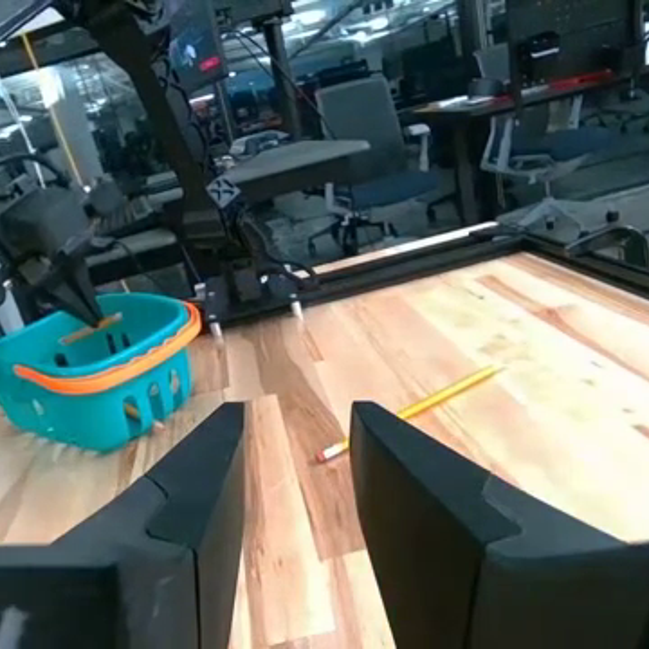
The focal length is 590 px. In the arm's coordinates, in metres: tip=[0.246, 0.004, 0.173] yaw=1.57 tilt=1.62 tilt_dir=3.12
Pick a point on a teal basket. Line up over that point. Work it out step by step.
Teal basket: at (83, 390)
Where the gripper would land: below the picture
Error right in the picture ≈ -0.169 m
Error up in the picture ≈ 0.333 m
Picture right, in the arm's axes = (cos(yaw), sin(yaw)) = (cos(1.57), sin(1.57)) = (0.001, 1.000)
Picture up, in the arm's axes = (-sin(yaw), cos(yaw)) = (-1.000, 0.001)
Move = error right · picture right + error up · picture up = -0.169 · (0.001, 1.000) + 0.333 · (-1.000, 0.001) = (-0.333, -0.169) m
Goal = tip + move = (0.246, 0.004) + (-0.333, -0.169) = (-0.087, -0.165) m
Distance to move = √((-0.333)² + (-0.169)²) = 0.373 m
Lined up before moving (within 0.02 m)? 0.373 ≥ 0.02, so no
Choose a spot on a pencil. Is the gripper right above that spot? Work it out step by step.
Pencil: at (460, 386)
Where the gripper would land: below the picture
Error right in the picture ≈ 0.130 m
Error up in the picture ≈ 0.344 m
Picture right, in the arm's axes = (cos(yaw), sin(yaw)) = (cos(1.57), sin(1.57)) = (0.001, 1.000)
Picture up, in the arm's axes = (-sin(yaw), cos(yaw)) = (-1.000, 0.001)
Move = error right · picture right + error up · picture up = 0.130 · (0.001, 1.000) + 0.344 · (-1.000, 0.001) = (-0.344, 0.130) m
Goal = tip + move = (0.246, 0.004) + (-0.344, 0.130) = (-0.098, 0.134) m
Distance to move = √((-0.344)² + 0.130²) = 0.368 m
Lined up (within 0.02 m)? 0.368 ≥ 0.02, so no
